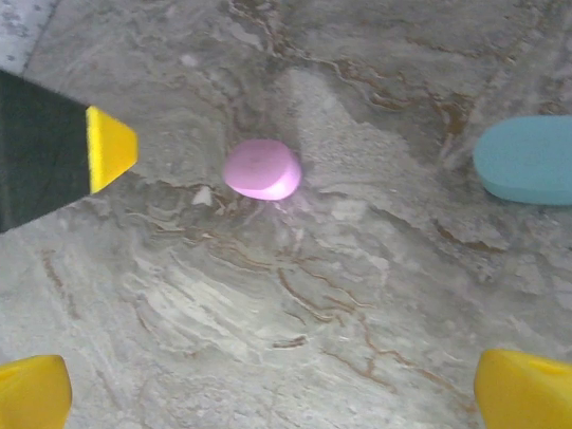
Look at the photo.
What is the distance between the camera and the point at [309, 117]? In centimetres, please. approx. 32.0cm
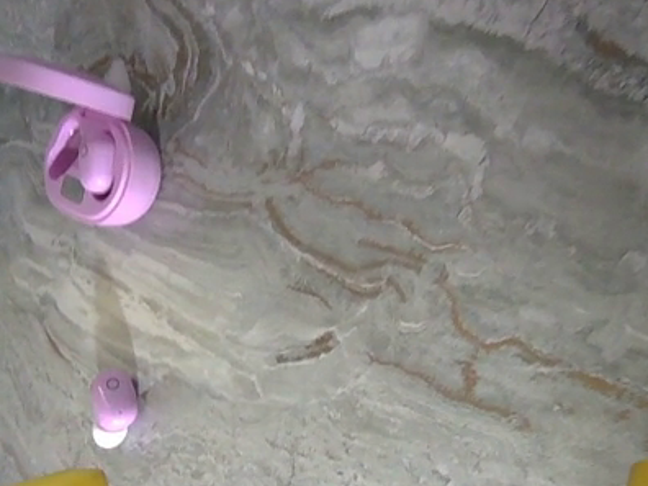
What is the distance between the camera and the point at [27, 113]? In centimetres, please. approx. 31.2cm
